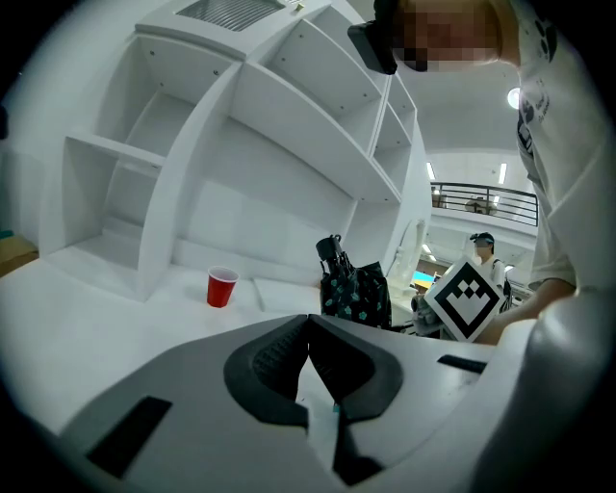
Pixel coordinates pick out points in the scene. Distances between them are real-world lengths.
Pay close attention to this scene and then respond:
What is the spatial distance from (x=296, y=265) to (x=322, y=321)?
22.69 inches

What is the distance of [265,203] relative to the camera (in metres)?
0.525

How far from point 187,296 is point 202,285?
0.244 feet

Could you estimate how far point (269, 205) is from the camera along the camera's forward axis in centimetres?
53.5

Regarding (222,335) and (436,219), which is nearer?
(222,335)

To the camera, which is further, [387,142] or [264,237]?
[387,142]

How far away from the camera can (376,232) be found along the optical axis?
2.143 feet

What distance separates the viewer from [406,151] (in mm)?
578

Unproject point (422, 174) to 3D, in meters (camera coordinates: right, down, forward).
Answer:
(1.319, -0.822, 1.333)

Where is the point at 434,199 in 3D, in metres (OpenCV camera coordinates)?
(3.714, -1.350, 3.381)

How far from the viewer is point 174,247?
1.224ft

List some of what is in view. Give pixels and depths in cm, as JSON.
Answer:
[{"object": "red cup", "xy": [222, 288], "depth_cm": 29.5}, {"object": "umbrella", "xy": [355, 290], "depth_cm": 16.5}]

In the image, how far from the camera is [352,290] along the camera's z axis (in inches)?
6.50

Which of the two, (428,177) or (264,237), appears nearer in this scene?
(264,237)

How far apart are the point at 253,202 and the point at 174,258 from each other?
334mm

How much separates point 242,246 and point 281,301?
0.246 metres

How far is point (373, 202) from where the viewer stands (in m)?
0.695

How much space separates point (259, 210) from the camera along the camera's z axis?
20.47 inches
